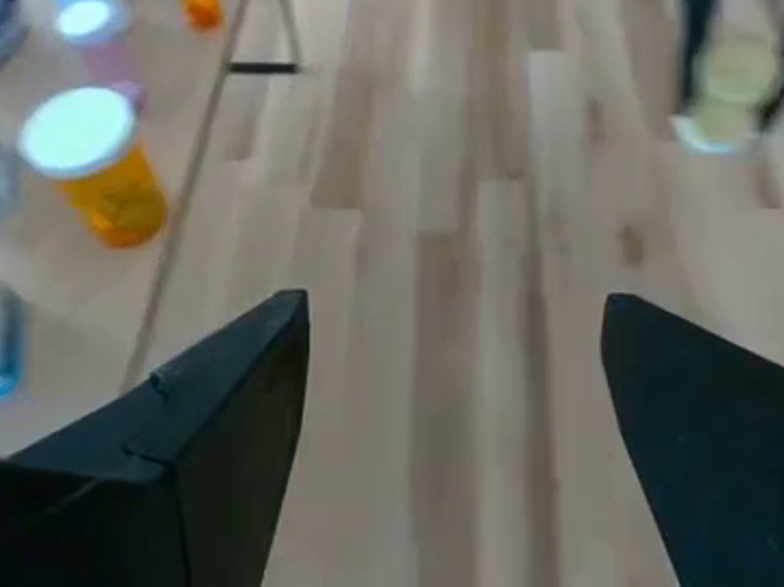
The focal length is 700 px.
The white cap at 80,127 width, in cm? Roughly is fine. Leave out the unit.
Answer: 5
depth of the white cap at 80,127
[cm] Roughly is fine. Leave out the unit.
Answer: 29
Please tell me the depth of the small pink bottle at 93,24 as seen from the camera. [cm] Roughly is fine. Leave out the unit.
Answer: 34
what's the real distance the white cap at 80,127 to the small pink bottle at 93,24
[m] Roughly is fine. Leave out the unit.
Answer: 0.07
